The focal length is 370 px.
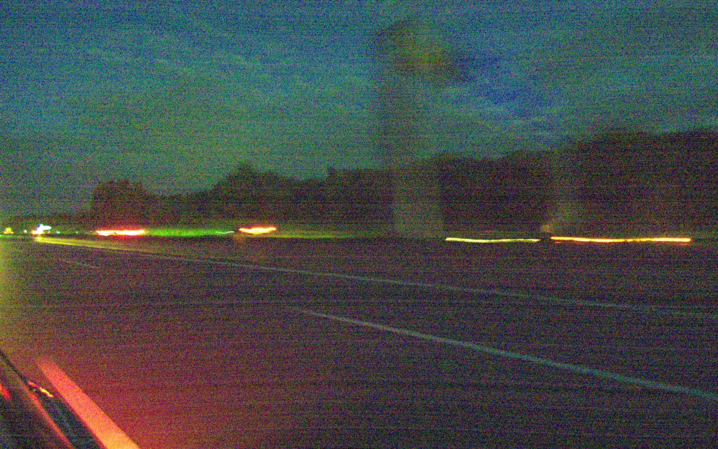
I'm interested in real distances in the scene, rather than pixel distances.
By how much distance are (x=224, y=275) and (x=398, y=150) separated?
6.71 m

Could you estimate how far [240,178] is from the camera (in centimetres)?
6145

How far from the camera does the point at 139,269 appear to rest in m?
13.8

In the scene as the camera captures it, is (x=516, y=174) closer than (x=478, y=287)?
No

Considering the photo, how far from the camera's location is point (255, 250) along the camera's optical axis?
16025mm

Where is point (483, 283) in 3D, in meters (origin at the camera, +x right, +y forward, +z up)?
(3.20, 9.15, -1.42)

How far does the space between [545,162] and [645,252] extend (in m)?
25.5

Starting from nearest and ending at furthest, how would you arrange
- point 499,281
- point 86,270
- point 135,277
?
1. point 499,281
2. point 135,277
3. point 86,270

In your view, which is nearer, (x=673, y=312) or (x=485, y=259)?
(x=673, y=312)

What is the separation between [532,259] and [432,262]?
262 cm

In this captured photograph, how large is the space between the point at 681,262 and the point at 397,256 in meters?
6.37

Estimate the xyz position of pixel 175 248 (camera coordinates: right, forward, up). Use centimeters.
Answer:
(-1011, 2125, -140)

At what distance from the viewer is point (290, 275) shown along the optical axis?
37.0ft

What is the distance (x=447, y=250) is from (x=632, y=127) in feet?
94.4

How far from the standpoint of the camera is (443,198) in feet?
125

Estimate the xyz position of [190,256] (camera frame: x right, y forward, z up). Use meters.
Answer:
(-8.54, 19.58, -1.67)

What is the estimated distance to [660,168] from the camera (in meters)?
28.8

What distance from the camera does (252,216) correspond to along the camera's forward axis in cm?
6073

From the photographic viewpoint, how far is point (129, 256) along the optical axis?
21.2 m

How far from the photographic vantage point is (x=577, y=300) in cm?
691

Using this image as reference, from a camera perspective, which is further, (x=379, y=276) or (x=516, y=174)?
(x=516, y=174)

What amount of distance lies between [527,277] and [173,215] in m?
82.4

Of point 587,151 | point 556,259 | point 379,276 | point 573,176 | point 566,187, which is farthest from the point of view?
point 587,151
